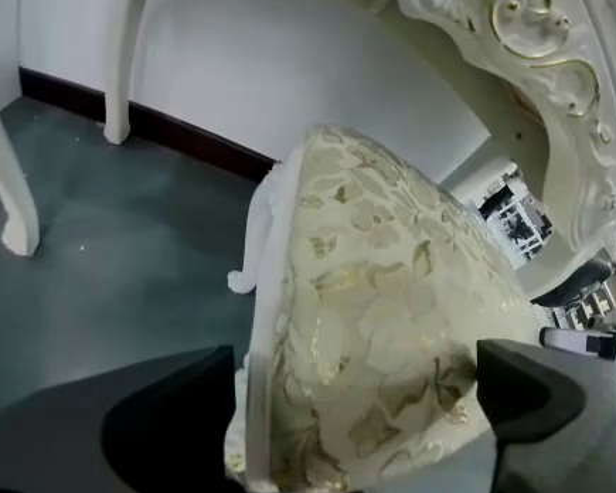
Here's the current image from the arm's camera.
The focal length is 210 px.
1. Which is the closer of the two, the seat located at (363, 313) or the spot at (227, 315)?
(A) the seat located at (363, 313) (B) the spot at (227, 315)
(A)
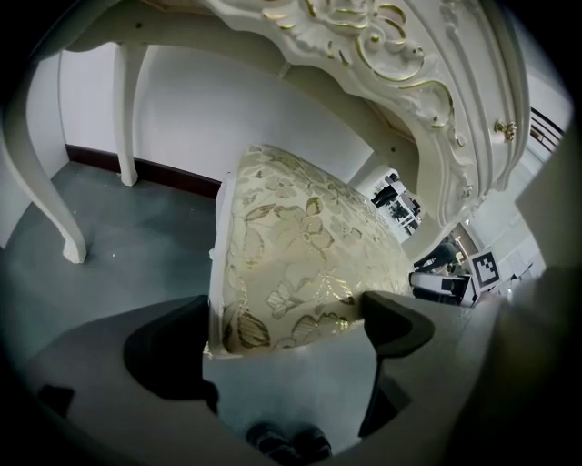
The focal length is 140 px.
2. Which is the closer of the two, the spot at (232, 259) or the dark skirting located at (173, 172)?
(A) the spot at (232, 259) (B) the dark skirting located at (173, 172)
(A)
